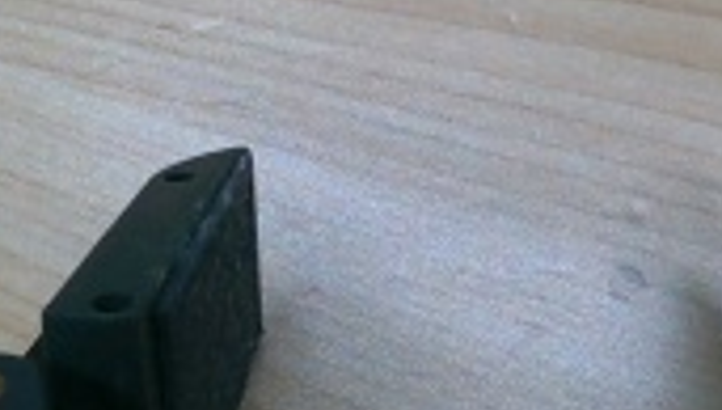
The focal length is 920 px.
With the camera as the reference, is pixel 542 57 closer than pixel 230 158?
No

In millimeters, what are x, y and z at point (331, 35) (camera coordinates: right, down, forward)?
(-4, -24, 128)

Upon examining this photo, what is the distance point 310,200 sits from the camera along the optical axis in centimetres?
11.6

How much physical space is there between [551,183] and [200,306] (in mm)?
55

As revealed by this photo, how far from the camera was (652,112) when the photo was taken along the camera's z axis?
11.9cm

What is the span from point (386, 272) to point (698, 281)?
0.037 meters

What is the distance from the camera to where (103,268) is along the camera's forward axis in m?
0.073

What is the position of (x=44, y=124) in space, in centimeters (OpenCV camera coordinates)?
(-4.1, -1.1, 12.4)

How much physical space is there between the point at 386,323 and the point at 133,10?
60 mm

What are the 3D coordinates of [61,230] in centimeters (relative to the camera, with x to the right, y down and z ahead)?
(-3.7, 0.3, 11.6)

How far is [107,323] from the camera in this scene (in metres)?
0.066

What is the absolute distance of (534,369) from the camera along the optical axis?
10.4cm

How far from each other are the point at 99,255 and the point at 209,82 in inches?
2.14

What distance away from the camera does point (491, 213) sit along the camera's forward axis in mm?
113

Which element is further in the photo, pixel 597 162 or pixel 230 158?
pixel 597 162

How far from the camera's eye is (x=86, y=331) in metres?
0.066

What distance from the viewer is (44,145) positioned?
12.2 centimetres

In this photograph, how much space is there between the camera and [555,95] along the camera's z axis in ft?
0.398

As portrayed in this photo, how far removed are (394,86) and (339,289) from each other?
3.0cm

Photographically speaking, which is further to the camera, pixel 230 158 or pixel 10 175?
pixel 10 175

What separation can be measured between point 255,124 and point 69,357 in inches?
2.33
